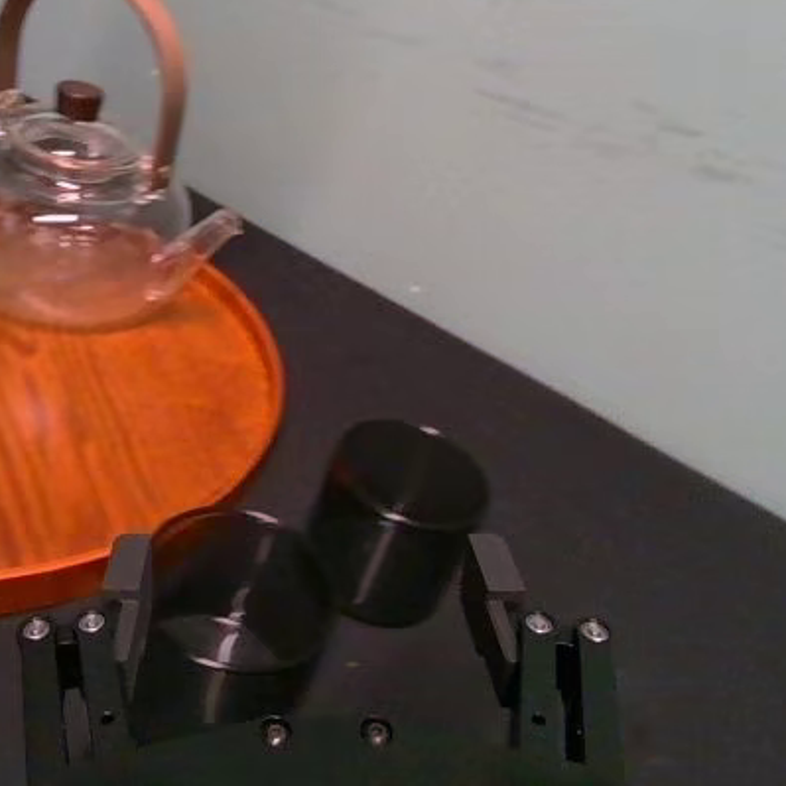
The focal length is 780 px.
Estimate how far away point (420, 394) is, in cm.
47.2
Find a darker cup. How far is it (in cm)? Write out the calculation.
Location: (402, 499)
Edges: (345, 613), (435, 429)
Apparent size = √((435 − 345)² + (613 − 429)²) = 205 px
Physical size ≈ 8.7 cm
Distance from the camera = focal length × physical size ÷ apparent size = 780 × 8.7 ÷ 205 = 33.1 cm
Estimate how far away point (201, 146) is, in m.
0.66
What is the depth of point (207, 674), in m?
0.22
